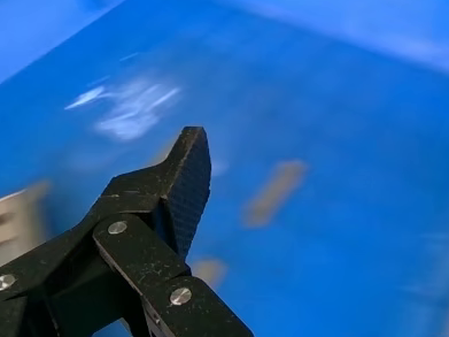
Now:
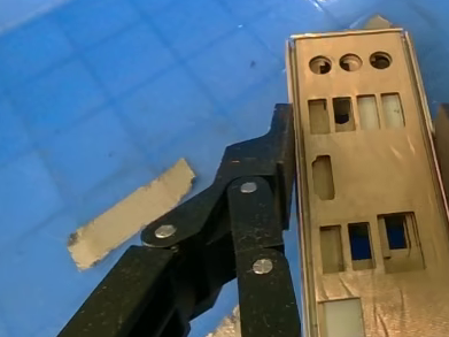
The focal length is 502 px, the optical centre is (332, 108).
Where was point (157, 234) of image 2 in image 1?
on the gripper
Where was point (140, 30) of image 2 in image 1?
out of view
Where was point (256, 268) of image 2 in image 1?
on the gripper
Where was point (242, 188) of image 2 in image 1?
on the gripper
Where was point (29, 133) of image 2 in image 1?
out of view
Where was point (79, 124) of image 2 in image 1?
out of view
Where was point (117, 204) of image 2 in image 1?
out of view
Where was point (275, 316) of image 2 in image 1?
on the gripper
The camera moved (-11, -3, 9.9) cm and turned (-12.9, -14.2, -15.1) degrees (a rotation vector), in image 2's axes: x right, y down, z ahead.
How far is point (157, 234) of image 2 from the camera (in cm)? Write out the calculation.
In image 1: it moves with the camera, so can't triangulate
Depth ~ 10.4 cm
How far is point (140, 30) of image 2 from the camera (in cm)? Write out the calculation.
In image 1: out of view, so can't triangulate
Depth ~ 21.5 cm
